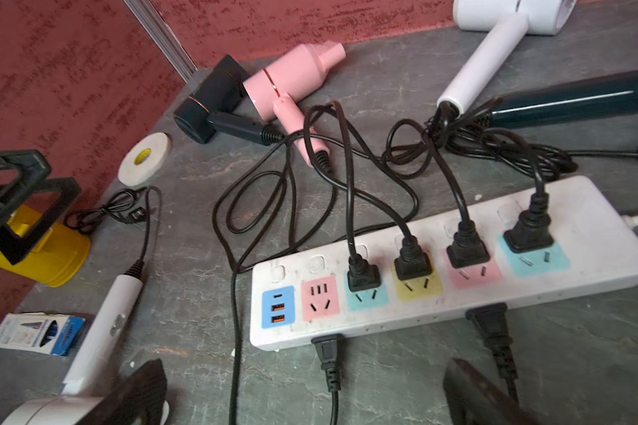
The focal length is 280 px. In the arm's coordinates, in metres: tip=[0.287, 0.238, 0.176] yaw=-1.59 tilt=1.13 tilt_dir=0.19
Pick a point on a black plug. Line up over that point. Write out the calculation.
Black plug: at (414, 266)
Going straight down, the gripper lands at: (390, 411)
Offset right in the image ~ 0.041 m
Offset up in the image ~ 0.087 m
Image right, in the arm's axes = (cos(yaw), sin(yaw)) = (cos(-1.59), sin(-1.59)) = (-0.019, -1.000)
Image up, in the arm's axes = (-sin(yaw), cos(yaw)) = (1.000, -0.019)
Move = offset right * image right + offset up * image up = 0.041 * (-0.019, -1.000) + 0.087 * (1.000, -0.019) = (0.086, -0.043) m
New position = tip + move = (0.287, 0.238) + (0.086, -0.043) = (0.373, 0.195) m
Length of the move = sqrt(0.086**2 + (-0.043)**2) = 0.096 m
Already lined up (within 0.02 m)? 0.096 >= 0.02, so no
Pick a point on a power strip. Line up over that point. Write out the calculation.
Power strip: at (598, 257)
Going straight down, the gripper lands at: (390, 411)
Offset right in the image ~ 0.158 m
Offset up in the image ~ 0.079 m
Image right, in the arm's axes = (cos(yaw), sin(yaw)) = (cos(-1.59), sin(-1.59)) = (-0.019, -1.000)
Image up, in the arm's axes = (-sin(yaw), cos(yaw)) = (1.000, -0.019)
Move = offset right * image right + offset up * image up = 0.158 * (-0.019, -1.000) + 0.079 * (1.000, -0.019) = (0.076, -0.160) m
New position = tip + move = (0.287, 0.238) + (0.076, -0.160) = (0.363, 0.078) m
Length of the move = sqrt(0.076**2 + (-0.160)**2) = 0.177 m
Already lined up (within 0.02 m)? 0.177 >= 0.02, so no
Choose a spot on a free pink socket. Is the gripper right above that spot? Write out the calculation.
Free pink socket: at (319, 290)
Going straight down, the gripper lands at: (390, 411)
Offset right in the image ~ -0.044 m
Offset up in the image ~ 0.086 m
Image right, in the arm's axes = (cos(yaw), sin(yaw)) = (cos(-1.59), sin(-1.59)) = (-0.019, -1.000)
Image up, in the arm's axes = (-sin(yaw), cos(yaw)) = (1.000, -0.019)
Move = offset right * image right + offset up * image up = -0.044 * (-0.019, -1.000) + 0.086 * (1.000, -0.019) = (0.087, 0.042) m
New position = tip + move = (0.287, 0.238) + (0.087, 0.042) = (0.374, 0.280) m
Length of the move = sqrt(0.087**2 + 0.042**2) = 0.097 m
Lined up (within 0.02 m)? 0.097 >= 0.02, so no
